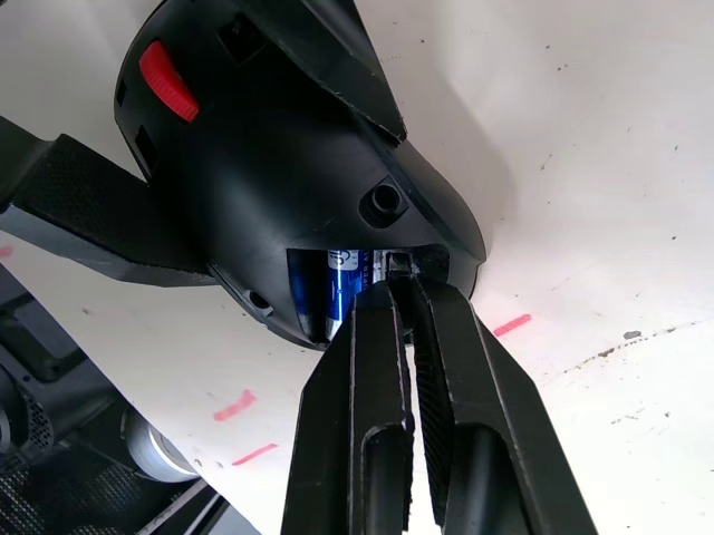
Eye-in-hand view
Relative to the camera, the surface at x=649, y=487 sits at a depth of 134 mm.
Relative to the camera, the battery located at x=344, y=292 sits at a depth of 109 mm.
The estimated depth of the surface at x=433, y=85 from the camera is 101 mm.
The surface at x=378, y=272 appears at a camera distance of 108 mm.
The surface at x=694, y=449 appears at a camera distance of 125 mm.
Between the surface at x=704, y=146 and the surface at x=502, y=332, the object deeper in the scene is the surface at x=502, y=332.
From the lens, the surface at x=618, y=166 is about 99 mm away.
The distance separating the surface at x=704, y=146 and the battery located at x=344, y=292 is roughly 88 mm.
